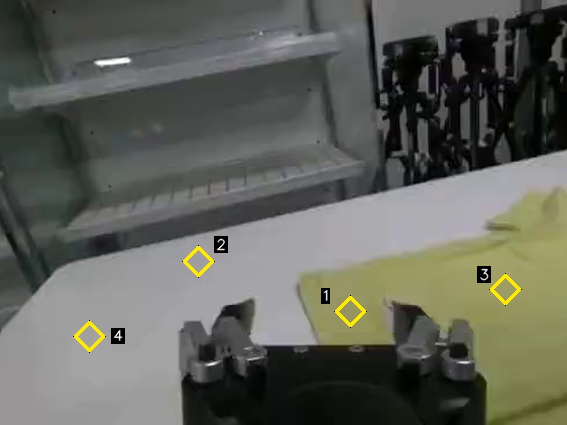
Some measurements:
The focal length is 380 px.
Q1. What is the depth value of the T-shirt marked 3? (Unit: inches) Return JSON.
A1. {"answer_in": 15.0}

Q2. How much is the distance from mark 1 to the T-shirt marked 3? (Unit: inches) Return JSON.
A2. {"answer_in": 6.3}

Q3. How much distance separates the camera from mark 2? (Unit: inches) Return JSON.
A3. {"answer_in": 22.9}

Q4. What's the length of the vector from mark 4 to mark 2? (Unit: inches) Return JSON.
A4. {"answer_in": 7.1}

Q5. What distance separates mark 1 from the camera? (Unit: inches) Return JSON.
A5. {"answer_in": 15.6}

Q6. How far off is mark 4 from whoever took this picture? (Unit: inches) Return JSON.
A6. {"answer_in": 17.7}

